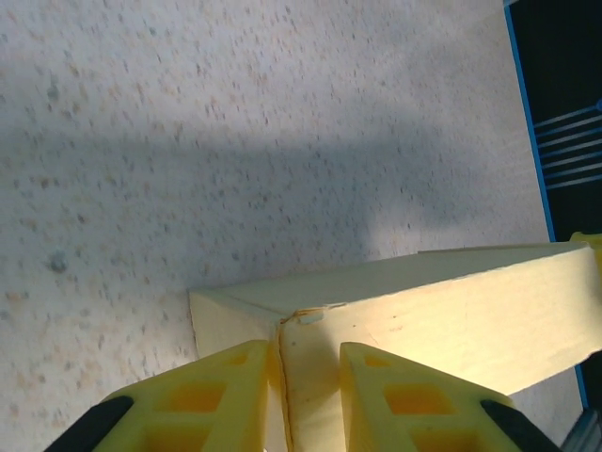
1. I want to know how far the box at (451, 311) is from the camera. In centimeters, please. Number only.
11.7
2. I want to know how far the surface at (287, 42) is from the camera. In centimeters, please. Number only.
25.2
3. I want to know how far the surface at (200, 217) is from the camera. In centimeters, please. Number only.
18.9
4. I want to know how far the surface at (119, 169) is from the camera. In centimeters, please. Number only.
16.7
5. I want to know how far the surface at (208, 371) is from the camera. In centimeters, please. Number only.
7.3
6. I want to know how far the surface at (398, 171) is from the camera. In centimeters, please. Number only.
31.7
